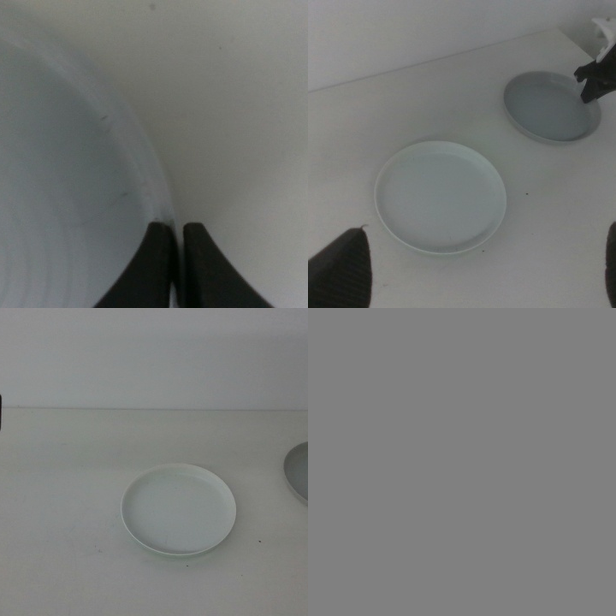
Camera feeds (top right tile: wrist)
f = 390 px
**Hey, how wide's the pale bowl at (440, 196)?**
About 0.192 m.

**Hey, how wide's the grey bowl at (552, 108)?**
About 0.191 m.

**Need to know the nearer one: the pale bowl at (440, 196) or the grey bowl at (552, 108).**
The pale bowl.

